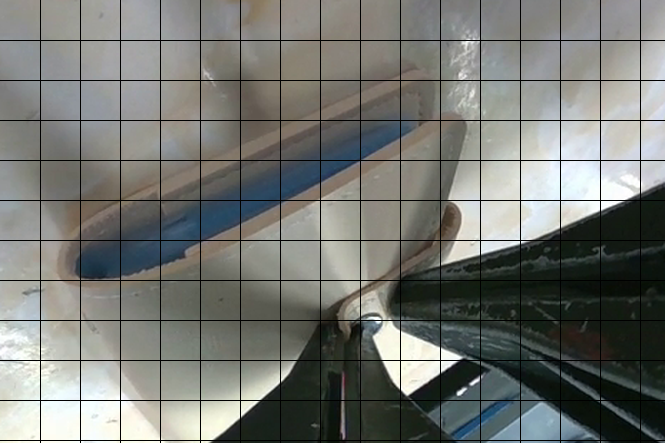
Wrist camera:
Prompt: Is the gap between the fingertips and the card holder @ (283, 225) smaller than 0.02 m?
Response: Nope

